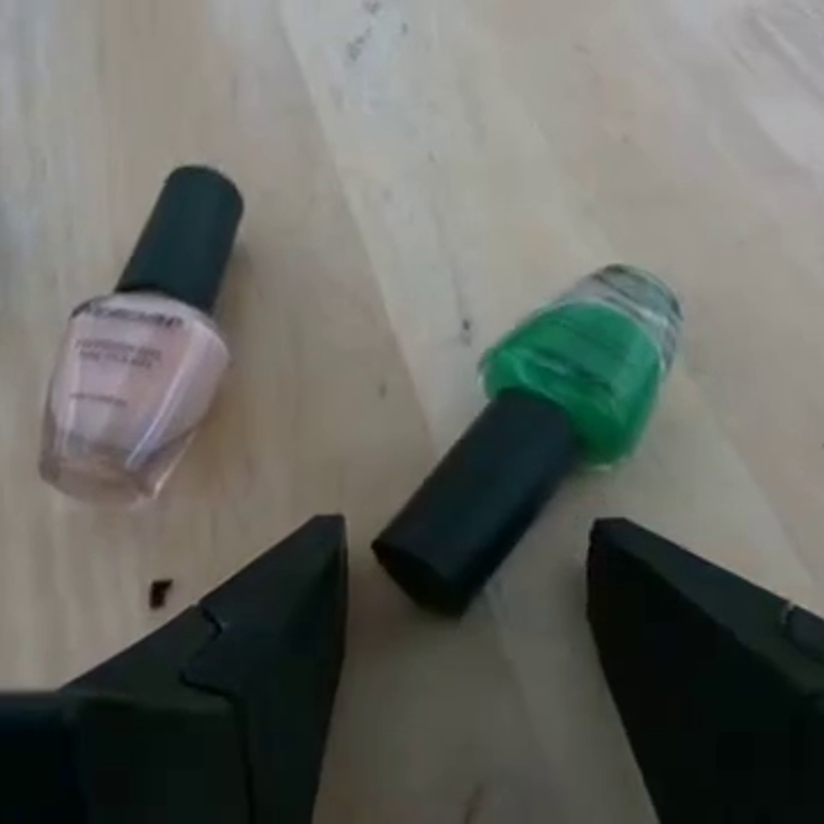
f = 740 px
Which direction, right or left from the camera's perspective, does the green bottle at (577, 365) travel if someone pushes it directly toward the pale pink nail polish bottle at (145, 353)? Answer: left
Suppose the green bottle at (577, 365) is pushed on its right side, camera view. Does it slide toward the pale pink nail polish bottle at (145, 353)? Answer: yes
